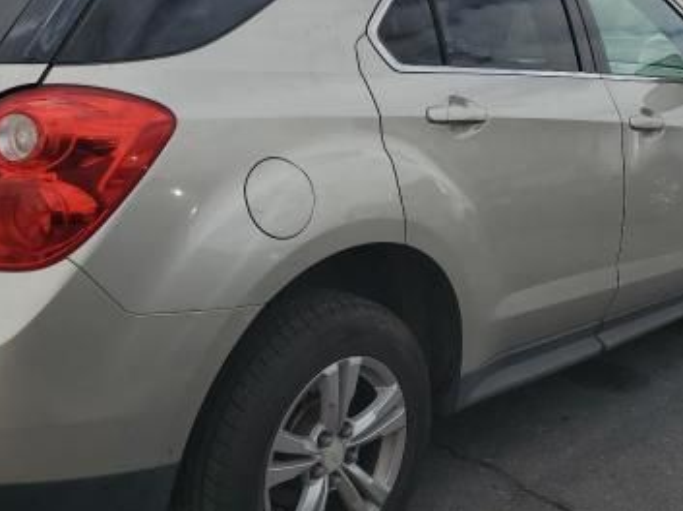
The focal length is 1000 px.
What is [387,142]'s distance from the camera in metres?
2.48

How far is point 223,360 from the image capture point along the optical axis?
2155 mm

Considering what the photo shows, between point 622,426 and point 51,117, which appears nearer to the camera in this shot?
point 51,117

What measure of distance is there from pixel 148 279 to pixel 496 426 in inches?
79.4

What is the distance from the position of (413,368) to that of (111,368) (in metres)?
0.91

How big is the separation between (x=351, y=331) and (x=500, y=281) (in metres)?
0.66

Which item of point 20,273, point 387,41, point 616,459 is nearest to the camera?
point 20,273

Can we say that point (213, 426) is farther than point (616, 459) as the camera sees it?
No

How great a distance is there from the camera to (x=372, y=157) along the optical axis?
2428mm

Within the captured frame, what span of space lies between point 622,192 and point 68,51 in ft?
6.56

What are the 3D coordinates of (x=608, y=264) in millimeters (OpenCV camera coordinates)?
(882, 27, 3367)

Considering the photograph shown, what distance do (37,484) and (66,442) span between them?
11 centimetres

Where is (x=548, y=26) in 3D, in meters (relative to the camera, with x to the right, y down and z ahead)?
(0.66, -0.74, 3.23)

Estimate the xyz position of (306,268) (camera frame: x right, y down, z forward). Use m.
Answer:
(-0.08, 0.03, 2.26)

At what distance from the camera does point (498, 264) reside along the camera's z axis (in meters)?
2.88

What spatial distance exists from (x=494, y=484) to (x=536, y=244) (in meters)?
0.80

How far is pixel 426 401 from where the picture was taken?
273 centimetres

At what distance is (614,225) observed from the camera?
10.9 feet

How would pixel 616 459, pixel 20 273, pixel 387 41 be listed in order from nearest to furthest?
pixel 20 273
pixel 387 41
pixel 616 459

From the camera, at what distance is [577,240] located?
10.4 ft

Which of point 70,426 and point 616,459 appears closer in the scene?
point 70,426

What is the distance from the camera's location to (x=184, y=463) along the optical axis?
7.39 ft

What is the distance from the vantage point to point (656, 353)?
4.53 metres
